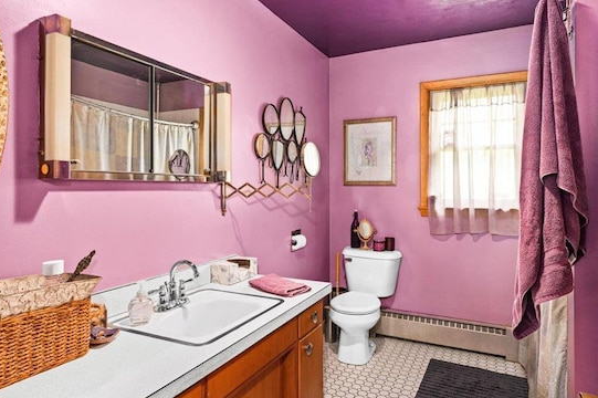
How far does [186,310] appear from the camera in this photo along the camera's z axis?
1.69 m

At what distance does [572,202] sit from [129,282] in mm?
1592

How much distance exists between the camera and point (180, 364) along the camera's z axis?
1.13 m

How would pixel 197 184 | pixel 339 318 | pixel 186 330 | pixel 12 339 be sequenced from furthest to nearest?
1. pixel 339 318
2. pixel 197 184
3. pixel 186 330
4. pixel 12 339

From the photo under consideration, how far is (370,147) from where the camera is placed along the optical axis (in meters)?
3.36

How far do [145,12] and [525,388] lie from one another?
3.04 metres

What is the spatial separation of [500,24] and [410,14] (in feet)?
2.37

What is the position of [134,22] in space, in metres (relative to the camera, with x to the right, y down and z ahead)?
(-0.69, -0.74, 1.63)

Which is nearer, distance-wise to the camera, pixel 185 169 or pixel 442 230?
pixel 185 169

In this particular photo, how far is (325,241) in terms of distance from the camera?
3.47m

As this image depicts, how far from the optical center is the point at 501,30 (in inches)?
113

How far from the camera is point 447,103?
10.1ft

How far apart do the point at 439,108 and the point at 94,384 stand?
2.94 meters

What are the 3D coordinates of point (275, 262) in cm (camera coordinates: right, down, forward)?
(-16, 44, 269)

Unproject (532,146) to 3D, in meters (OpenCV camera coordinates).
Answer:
(0.70, -0.16, 1.14)

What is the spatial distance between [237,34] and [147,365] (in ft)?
6.05

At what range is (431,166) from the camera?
10.2 ft

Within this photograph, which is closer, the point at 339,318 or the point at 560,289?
the point at 560,289

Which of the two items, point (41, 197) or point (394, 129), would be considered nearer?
point (41, 197)

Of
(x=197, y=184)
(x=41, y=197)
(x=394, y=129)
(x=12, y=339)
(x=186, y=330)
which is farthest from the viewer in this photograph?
(x=394, y=129)

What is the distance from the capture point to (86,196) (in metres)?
1.46

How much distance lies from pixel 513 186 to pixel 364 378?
1.76 meters

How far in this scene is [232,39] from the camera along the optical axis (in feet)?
7.35
